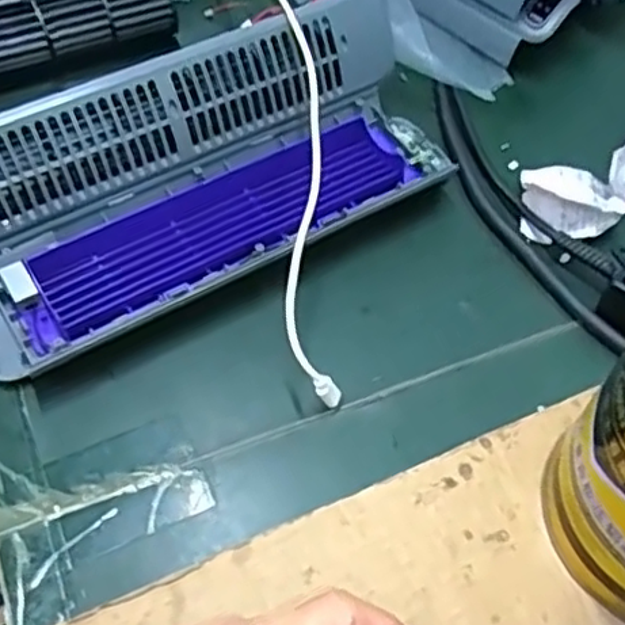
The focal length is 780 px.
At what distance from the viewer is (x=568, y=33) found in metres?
0.56

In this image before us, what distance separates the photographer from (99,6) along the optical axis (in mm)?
526

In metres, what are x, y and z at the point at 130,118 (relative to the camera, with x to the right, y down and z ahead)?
(-0.099, -0.105, 0.432)

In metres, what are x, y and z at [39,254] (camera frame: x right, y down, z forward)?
(-0.144, -0.031, 0.417)

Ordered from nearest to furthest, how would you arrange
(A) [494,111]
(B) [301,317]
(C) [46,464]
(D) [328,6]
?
(C) [46,464] < (B) [301,317] < (D) [328,6] < (A) [494,111]

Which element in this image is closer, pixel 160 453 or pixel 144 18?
pixel 160 453

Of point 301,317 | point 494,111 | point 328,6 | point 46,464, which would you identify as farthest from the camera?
point 494,111

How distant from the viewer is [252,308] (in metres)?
0.43

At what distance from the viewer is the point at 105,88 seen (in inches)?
16.44

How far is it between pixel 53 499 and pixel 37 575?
0.121 ft

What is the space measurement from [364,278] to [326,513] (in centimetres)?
14.3

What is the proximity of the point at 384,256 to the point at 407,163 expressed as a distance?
6.4 cm

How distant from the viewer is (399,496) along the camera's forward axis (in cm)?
37.1

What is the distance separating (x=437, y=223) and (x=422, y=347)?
3.42 inches

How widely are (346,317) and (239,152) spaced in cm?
12.0

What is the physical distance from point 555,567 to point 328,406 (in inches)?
5.13

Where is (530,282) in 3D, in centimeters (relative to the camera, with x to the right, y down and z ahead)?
(12.6, -1.7, 45.1)

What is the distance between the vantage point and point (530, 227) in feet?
1.54

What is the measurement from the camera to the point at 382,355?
1.379 feet

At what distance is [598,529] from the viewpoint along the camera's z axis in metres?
0.32

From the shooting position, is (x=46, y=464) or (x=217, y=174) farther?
(x=217, y=174)

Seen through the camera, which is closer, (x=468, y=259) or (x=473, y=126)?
(x=468, y=259)

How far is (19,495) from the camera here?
36.8 cm
